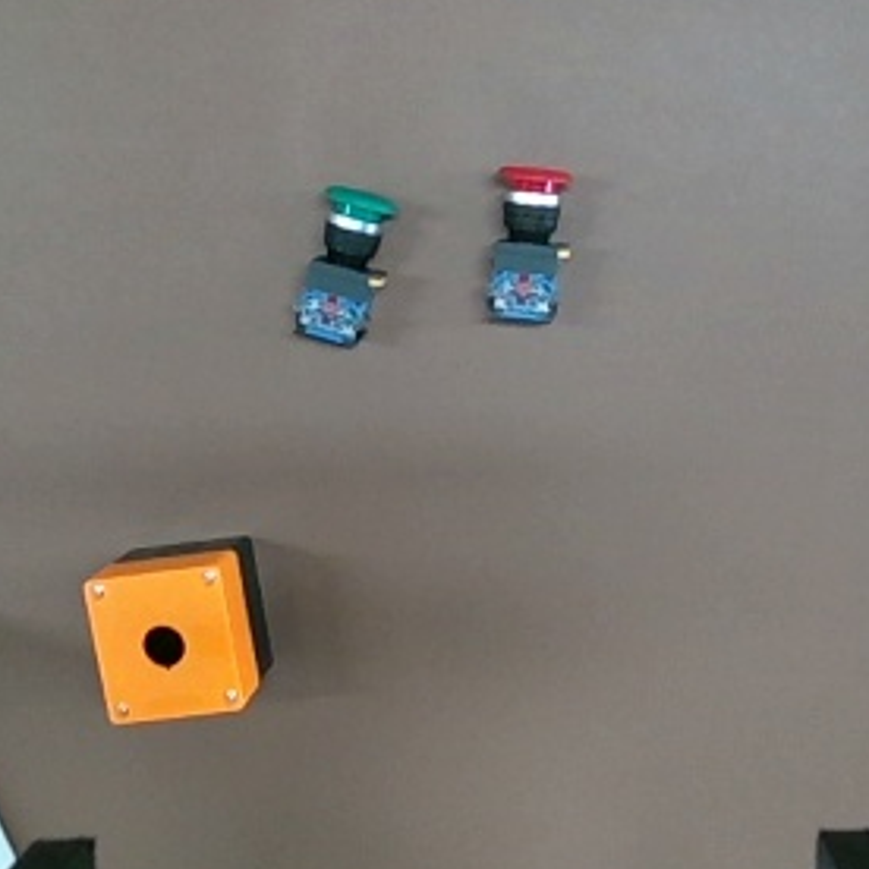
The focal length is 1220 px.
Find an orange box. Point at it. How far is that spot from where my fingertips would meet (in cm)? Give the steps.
Where the fingertips would meet: pixel (458, 854), depth ≈ 16.4 cm
Orange box: pixel (177, 618), depth ≈ 62.0 cm
Ahead = object depth - fingertip depth = 62.0 - 16.4 = 45.6 cm
Right of the fingertips ≈ -17.3 cm
Down from the fingertips ≈ 4.6 cm
Distance = √(ahead² + right² + down²) = √(45.6² + (-17.3)² + 4.6²) = 49.0 cm
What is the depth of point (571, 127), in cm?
63.7
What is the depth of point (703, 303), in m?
0.649
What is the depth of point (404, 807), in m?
0.700
